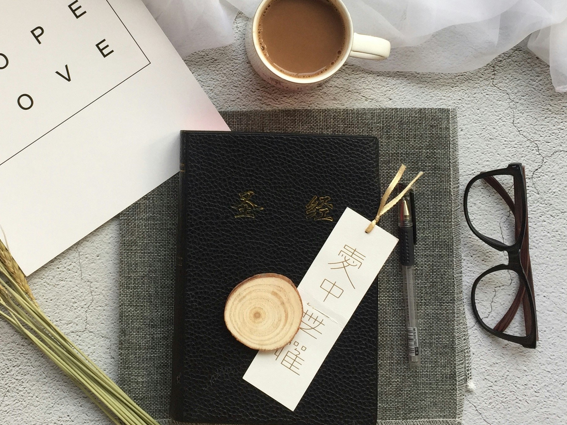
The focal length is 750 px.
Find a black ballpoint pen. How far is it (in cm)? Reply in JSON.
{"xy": [410, 273], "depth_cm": 61.8}
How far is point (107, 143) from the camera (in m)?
0.628
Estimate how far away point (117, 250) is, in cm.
63.2
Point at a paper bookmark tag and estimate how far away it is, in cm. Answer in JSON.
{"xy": [324, 306], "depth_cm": 60.0}
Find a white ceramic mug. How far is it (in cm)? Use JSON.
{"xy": [349, 48], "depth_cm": 58.1}
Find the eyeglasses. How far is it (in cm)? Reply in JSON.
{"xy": [508, 244], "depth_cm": 64.7}
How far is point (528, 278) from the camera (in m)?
0.630
